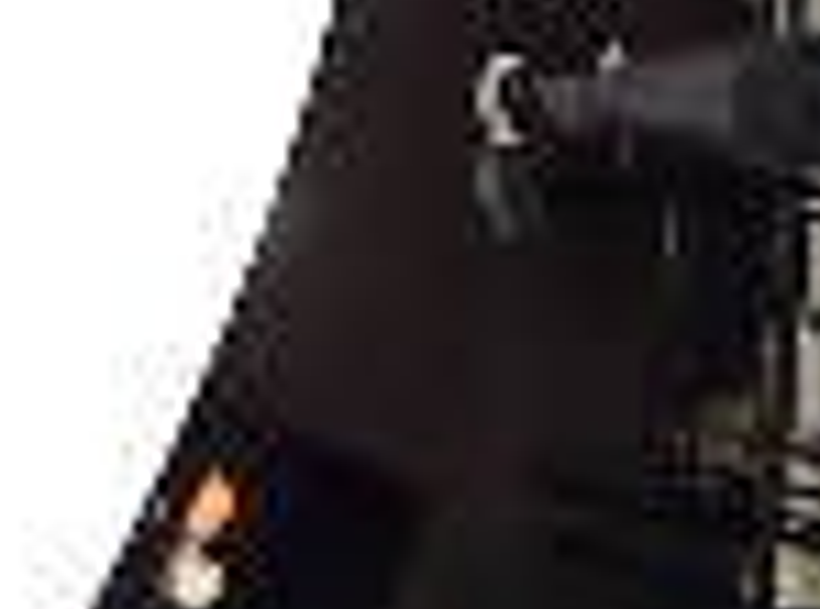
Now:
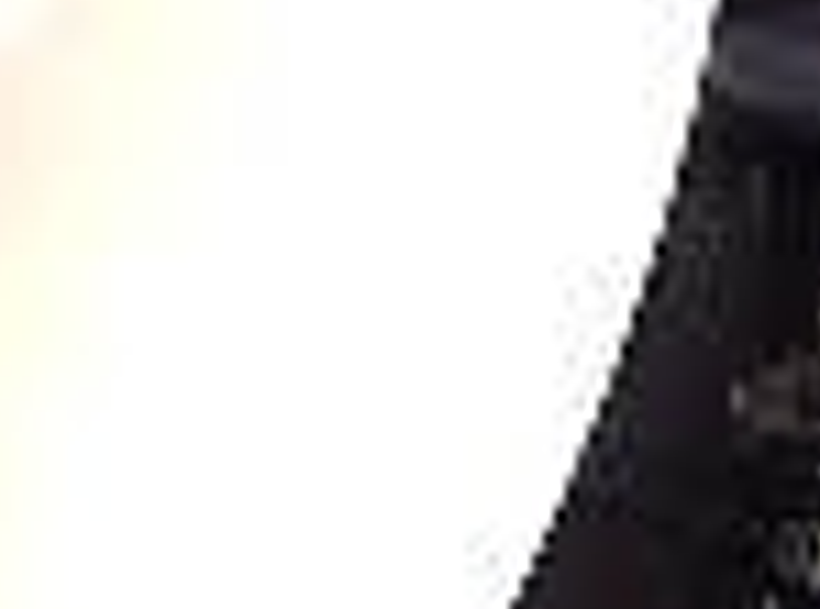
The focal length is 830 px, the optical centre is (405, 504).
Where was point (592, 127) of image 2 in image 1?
[208, 37]
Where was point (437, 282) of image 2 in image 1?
[63, 147]
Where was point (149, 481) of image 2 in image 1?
out of view
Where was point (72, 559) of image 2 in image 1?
out of view
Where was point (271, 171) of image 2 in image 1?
out of view
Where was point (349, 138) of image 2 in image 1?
out of view
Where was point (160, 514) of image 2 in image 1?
out of view
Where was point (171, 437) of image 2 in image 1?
out of view
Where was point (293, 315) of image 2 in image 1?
out of view
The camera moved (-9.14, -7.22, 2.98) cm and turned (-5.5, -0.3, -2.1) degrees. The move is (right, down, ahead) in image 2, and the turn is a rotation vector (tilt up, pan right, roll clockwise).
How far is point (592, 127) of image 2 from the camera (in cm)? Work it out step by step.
Match in image 1: (208, 37)
Lens distortion: too large to triangulate
Depth: about 17.3 cm
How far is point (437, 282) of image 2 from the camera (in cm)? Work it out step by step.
Match in image 1: (63, 147)
Lens distortion: too large to triangulate
Depth: about 16.0 cm
